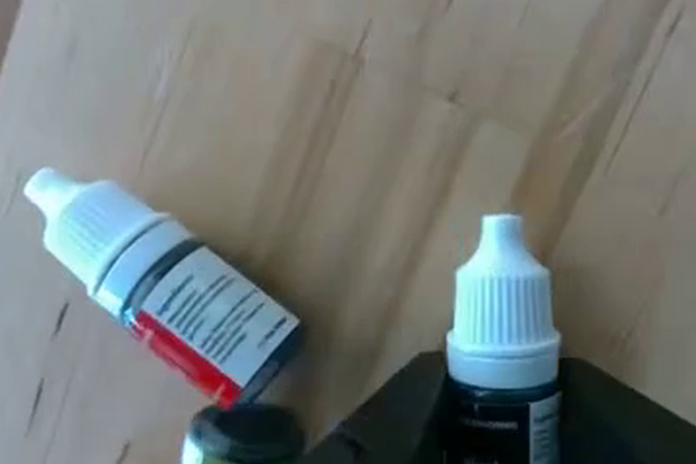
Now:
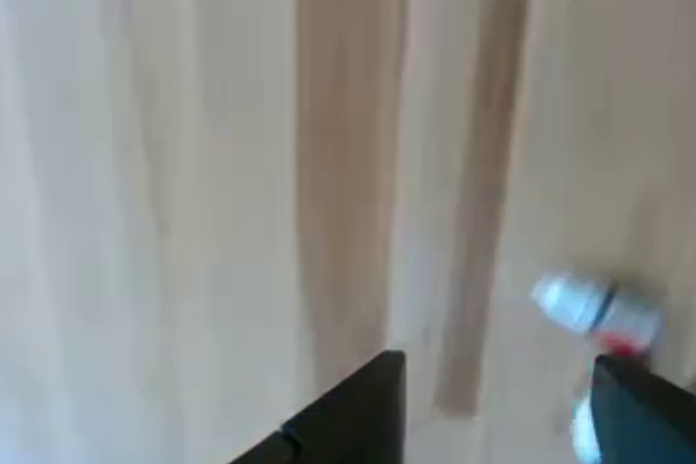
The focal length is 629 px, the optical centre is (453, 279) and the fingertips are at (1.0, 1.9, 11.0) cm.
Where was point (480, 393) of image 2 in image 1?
out of view
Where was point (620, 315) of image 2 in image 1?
[200, 299]
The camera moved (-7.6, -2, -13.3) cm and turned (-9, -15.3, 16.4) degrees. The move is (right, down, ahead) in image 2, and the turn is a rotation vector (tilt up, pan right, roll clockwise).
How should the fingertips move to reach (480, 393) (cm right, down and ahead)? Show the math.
In image 1: out of view, so can't triangulate
Depth ≈ 27.5 cm
Right of the camera = (x - centre x) * depth / focal length = (480 - 453) * 27.5 / 629 = 1.2 cm
Down from the camera = (y - centre y) * depth / focal length = (393 - 279) * 27.5 / 629 = 5.0 cm
From the fingertips = (right, down, depth) - fingertips = (1.2, 5.0, 27.5) - (1.0, 1.9, 11.0) = (0.2, 3.1, 16.5) cm
Would closing now pinch that exact spot? no
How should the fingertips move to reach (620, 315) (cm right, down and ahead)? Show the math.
In image 1: (200, 299)
Lens distortion: small
With the camera's turn undone = (200, 299) rotated by (9, 15.3, -16.4) degrees = (379, 246)
Shift in x = 379 - 620 = -241 px
Pixels from centre = 379 - 453 = -74 px
Depth = (focal length * move right - pixels from centre * move ahead) / shift = (629 * (-7.6) - (-74) * (-13.3)) / (-241) = (-4780.4 - 984.2) / (-241) = -5764.6 / (-241) = 23.9 cm
Right of the camera = (x - centre x) * depth / focal length = (620 - 453) * 23.9 / 629 = 6.3 cm
Down from the camera = (y - centre y) * depth / focal length = (315 - 279) * 23.9 / 629 = 1.4 cm
From the fingertips = (right, down, depth) - fingertips = (6.3, 1.4, 23.9) - (1.0, 1.9, 11.0) = (5.3, -0.5, 12.9) cm
Would closing now pinch that exact spot? no
